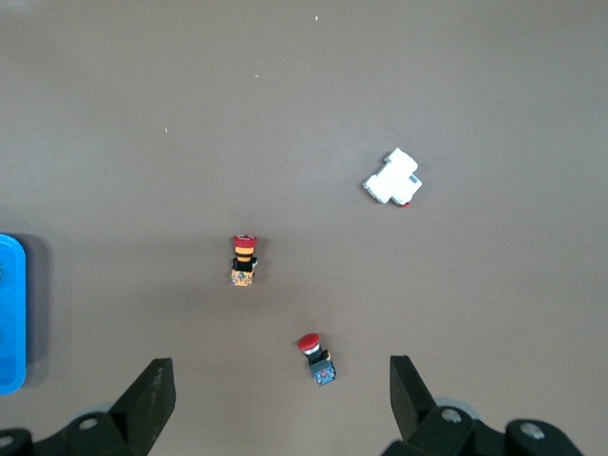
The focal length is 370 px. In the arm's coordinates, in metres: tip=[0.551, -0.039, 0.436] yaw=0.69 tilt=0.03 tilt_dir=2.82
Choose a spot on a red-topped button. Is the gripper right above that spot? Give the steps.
Red-topped button: pixel (309, 341)
Where the gripper would land: (301, 242)
Error right in the picture: about 0.011 m
Error up in the picture: about -0.159 m
Picture right, in the arm's axes = (cos(yaw), sin(yaw)) = (cos(0.69), sin(0.69)) = (0.771, 0.637)
Picture up, in the arm's axes = (-sin(yaw), cos(yaw)) = (-0.637, 0.771)
Move = error right * picture right + error up * picture up = 0.011 * (0.771, 0.637) + (-0.159) * (-0.637, 0.771) = (0.110, -0.116) m
Goal = tip + move = (0.551, -0.039) + (0.110, -0.116) = (0.661, -0.155) m
Length of the move = sqrt(0.110^2 + (-0.116)^2) = 0.160 m
Lined up (within 0.02 m)? 0.160 >= 0.02, so no
